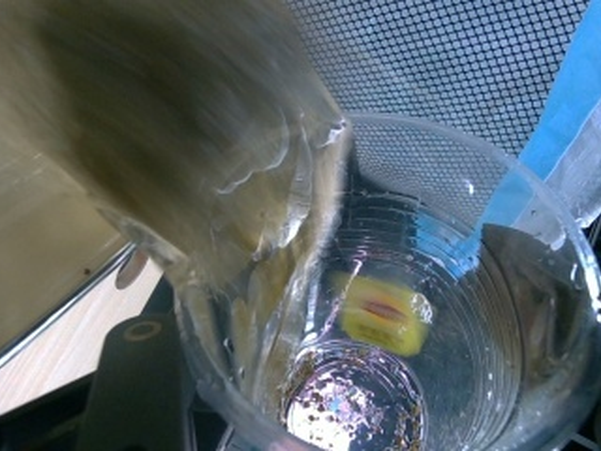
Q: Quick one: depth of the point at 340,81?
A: 21.3 centimeters.
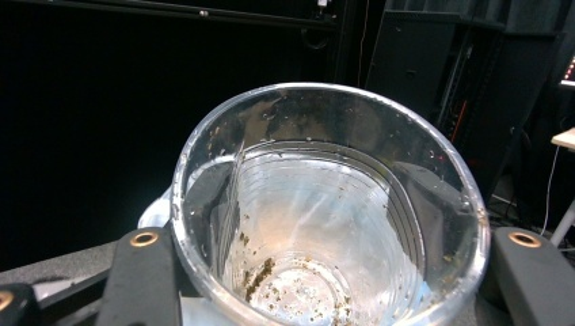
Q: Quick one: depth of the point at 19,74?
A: 88.9 centimeters.
